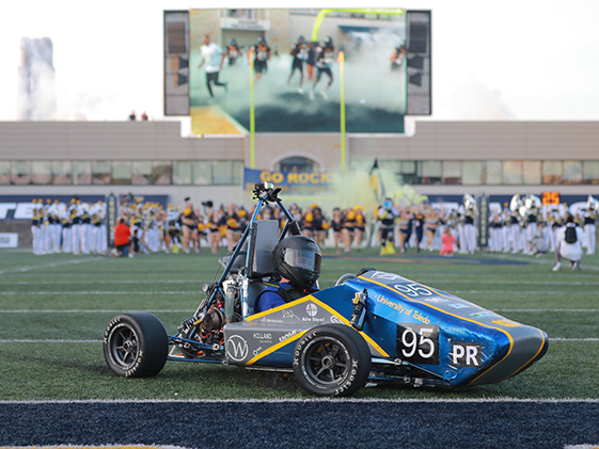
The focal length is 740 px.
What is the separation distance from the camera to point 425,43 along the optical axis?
5382 centimetres

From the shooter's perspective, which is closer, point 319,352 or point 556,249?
point 319,352

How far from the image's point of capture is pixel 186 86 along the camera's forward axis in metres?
53.6

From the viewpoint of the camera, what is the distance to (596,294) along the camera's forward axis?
12.5 meters

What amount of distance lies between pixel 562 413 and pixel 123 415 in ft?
8.91

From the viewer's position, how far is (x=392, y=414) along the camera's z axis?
15.1 ft

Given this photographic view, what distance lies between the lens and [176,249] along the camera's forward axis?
31441mm

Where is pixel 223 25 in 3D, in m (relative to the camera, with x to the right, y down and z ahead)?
(-5.50, -14.49, 53.82)

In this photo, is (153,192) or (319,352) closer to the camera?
(319,352)

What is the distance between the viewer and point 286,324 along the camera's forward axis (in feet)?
18.1

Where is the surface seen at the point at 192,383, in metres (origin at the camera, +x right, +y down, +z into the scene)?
(-0.82, 1.22, 5.67)

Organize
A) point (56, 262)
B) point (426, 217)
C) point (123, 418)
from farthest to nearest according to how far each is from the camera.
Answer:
1. point (426, 217)
2. point (56, 262)
3. point (123, 418)

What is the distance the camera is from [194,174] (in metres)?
58.6

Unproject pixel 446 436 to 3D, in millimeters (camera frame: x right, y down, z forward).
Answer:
(809, 1167, 4065)

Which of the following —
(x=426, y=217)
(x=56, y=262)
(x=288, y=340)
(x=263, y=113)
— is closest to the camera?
(x=288, y=340)

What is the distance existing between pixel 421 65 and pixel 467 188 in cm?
1085

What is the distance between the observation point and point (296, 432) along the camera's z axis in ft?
13.7

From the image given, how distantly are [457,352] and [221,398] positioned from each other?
5.35 feet

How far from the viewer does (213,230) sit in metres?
30.0

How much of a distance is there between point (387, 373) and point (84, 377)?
239 cm

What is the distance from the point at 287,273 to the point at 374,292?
0.92 meters

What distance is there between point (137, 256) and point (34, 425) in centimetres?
2428

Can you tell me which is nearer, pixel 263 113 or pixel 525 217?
pixel 525 217
